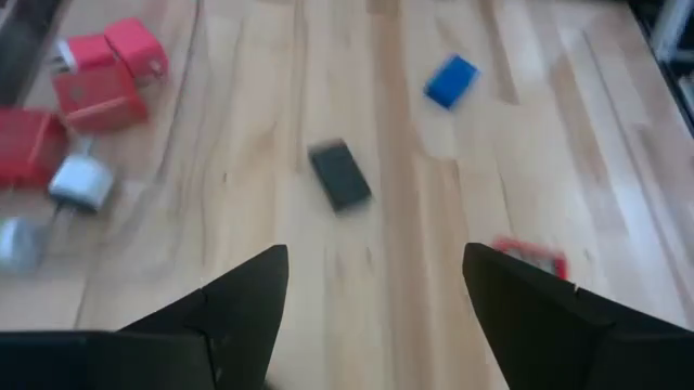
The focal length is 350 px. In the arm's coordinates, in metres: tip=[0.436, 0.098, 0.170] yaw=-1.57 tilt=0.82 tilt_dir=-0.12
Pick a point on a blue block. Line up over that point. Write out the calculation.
Blue block: at (449, 85)
Where the gripper would land: (334, 326)
Error right in the image ≈ 0.116 m
Error up in the image ≈ 0.243 m
Image right, in the arm's axes = (cos(yaw), sin(yaw)) = (cos(-1.57), sin(-1.57)) = (0.001, -1.000)
Image up, in the arm's axes = (-sin(yaw), cos(yaw)) = (1.000, 0.001)
Move = error right × image right + error up × image up = 0.116 × (0.001, -1.000) + 0.243 × (1.000, 0.001) = (0.243, -0.116) m
Goal = tip + move = (0.436, 0.098) + (0.243, -0.116) = (0.679, -0.018) m
Distance to move = √(0.243² + (-0.116)²) = 0.269 m
Lined up already (within 0.02 m)? 0.269 ≥ 0.02, so no
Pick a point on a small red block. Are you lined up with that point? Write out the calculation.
Small red block: at (136, 44)
Where the gripper would land: (334, 326)
Error right in the image ≈ -0.177 m
Error up in the image ≈ 0.214 m
Image right, in the arm's axes = (cos(yaw), sin(yaw)) = (cos(-1.57), sin(-1.57)) = (0.001, -1.000)
Image up, in the arm's axes = (-sin(yaw), cos(yaw)) = (1.000, 0.001)
Move = error right × image right + error up × image up = -0.177 × (0.001, -1.000) + 0.214 × (1.000, 0.001) = (0.214, 0.177) m
Goal = tip + move = (0.436, 0.098) + (0.214, 0.177) = (0.650, 0.275) m
Distance to move = √(0.214² + 0.177²) = 0.278 m
Lined up (within 0.02 m)? 0.278 ≥ 0.02, so no
